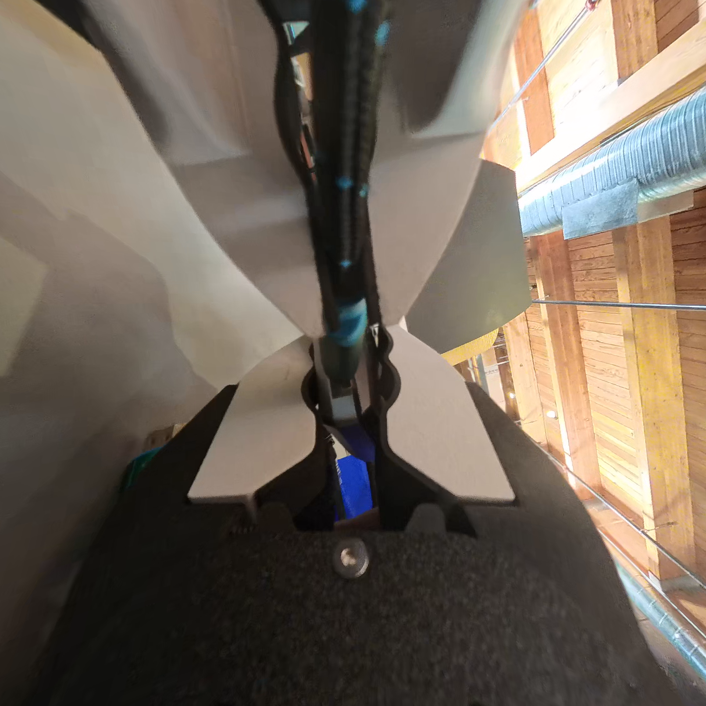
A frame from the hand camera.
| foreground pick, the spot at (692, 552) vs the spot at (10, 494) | the spot at (10, 494) |
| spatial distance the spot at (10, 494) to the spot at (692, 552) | 204.6 inches |
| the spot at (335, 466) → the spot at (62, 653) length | 11.5 inches |
